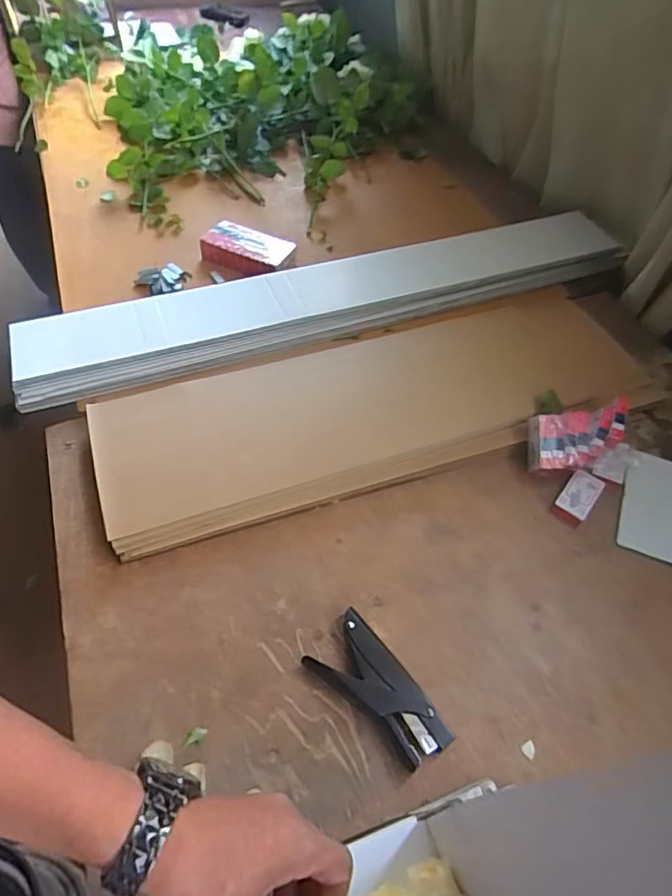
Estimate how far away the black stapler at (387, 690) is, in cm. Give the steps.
Endpoints: (340, 623), (454, 737)
True size: about 15.7 cm
Size in pixels = sqrt((454 - 340)^2 + (737 - 623)^2) = 161 px
Focal length: about 550 px
Depth = focal length * true size / size in pixels = 550 * 15.7 / 161 = 53.6 cm
